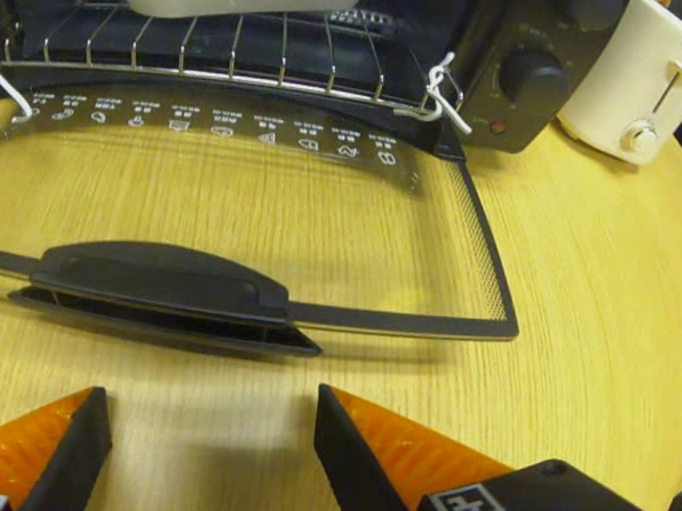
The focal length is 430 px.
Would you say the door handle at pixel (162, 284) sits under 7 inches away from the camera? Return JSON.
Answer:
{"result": true}
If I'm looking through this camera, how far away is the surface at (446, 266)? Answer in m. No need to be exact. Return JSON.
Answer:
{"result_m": 0.21}
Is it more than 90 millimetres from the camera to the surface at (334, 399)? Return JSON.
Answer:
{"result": true}
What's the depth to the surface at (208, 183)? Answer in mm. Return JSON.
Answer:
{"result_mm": 200}
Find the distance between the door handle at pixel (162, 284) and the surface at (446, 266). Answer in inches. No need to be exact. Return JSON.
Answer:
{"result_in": 6}
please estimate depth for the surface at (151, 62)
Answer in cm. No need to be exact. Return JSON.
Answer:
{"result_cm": 18}
